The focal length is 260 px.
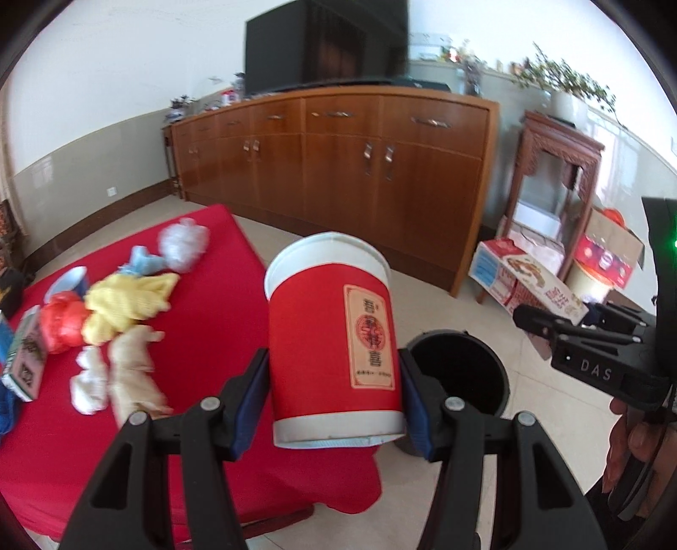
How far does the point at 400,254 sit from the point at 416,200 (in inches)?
10.28

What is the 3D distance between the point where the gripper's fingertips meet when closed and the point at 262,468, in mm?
129

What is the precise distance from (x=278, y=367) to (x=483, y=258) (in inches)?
7.30

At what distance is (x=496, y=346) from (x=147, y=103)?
10.780 ft

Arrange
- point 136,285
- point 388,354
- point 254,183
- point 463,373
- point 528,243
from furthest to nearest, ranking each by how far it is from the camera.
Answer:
1. point 254,183
2. point 528,243
3. point 463,373
4. point 136,285
5. point 388,354

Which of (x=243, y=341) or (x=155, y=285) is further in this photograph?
(x=155, y=285)

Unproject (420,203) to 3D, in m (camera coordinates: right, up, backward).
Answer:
(0.336, 0.320, -0.897)

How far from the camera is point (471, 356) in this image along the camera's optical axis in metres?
0.52

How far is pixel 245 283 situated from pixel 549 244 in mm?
1034

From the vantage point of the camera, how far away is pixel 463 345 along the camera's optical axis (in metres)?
0.52

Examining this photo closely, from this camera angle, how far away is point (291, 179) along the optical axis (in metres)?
1.21

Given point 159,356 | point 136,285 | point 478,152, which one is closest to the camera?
point 159,356

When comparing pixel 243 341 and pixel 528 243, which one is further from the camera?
pixel 528 243

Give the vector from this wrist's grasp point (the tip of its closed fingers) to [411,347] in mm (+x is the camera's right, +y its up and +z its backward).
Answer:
(160, -84, -357)

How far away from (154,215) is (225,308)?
89.32 inches

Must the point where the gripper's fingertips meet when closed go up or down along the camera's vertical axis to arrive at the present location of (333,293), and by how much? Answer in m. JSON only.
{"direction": "up", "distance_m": 0.033}

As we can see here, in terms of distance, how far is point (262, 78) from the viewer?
124.1cm

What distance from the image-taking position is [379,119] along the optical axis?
800 mm

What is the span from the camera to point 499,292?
7.17 inches

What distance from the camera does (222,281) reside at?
29.9 centimetres

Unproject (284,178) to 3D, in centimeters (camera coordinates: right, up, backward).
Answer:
(-24.2, 56.7, -123.5)

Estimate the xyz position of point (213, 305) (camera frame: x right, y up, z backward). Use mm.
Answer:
(-131, -19, -265)

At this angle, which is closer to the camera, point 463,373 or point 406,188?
point 463,373

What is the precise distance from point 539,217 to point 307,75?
1.38 meters

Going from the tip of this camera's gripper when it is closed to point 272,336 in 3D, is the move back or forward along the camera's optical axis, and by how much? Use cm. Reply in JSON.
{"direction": "back", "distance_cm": 2.7}

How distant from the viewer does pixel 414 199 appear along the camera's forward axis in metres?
0.90

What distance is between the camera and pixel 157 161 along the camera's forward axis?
200.3 cm
